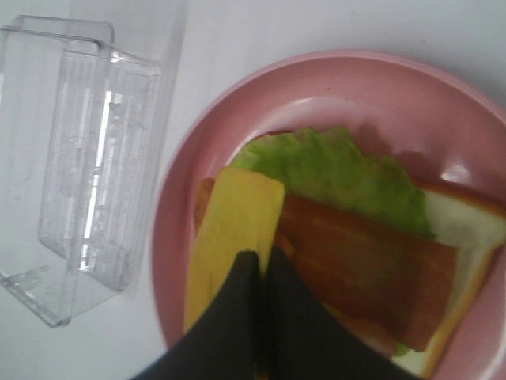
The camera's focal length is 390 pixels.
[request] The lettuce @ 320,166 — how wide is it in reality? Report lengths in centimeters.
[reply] approximately 3.1 centimeters
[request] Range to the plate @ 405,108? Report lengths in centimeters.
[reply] approximately 17.7 centimeters
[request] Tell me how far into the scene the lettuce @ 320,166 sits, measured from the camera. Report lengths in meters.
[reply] approximately 0.181 meters
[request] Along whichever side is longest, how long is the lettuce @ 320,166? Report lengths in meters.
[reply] approximately 0.082 meters
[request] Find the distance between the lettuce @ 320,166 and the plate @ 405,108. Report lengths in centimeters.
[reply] approximately 4.5 centimeters
